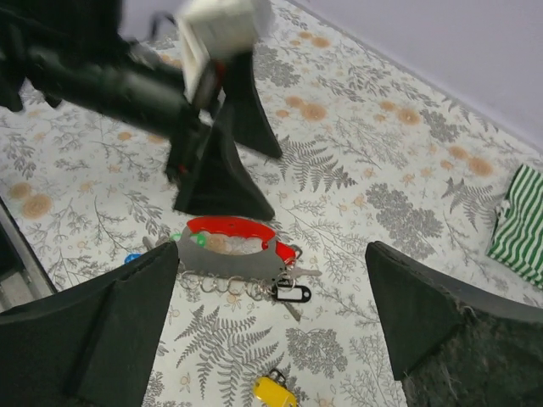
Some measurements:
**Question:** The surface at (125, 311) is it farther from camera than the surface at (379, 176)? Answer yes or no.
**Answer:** No.

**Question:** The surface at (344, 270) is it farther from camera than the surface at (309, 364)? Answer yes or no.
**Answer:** Yes.

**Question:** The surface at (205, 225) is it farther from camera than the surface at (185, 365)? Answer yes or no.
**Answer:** Yes.

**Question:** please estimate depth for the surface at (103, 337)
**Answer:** I'd say 8.5 centimetres.

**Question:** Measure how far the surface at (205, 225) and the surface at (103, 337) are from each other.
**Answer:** Looks like 35.9 centimetres.

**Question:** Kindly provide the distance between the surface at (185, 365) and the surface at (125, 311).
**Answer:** Close to 30.2 centimetres.

